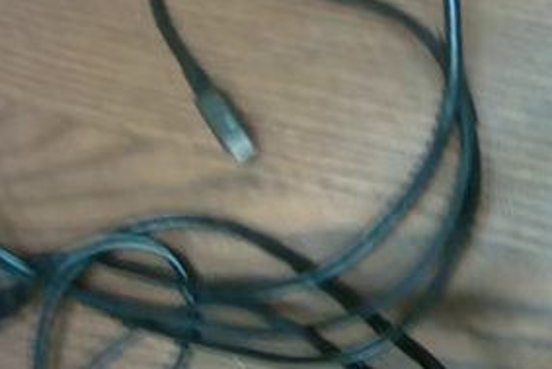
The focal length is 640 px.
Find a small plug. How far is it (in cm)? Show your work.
Pixel: (219, 112)
Endpoints: (204, 90), (248, 159)
Size in pixels = √((248 - 204)² + (159 - 90)²) = 82 px
Actual size ≈ 3.1 cm
Depth = focal length · actual size / size in pixels = 640 · 3.1 / 82 = 24.2 cm
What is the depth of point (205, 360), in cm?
22.3
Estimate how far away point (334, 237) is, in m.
0.216
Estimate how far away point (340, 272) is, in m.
0.214
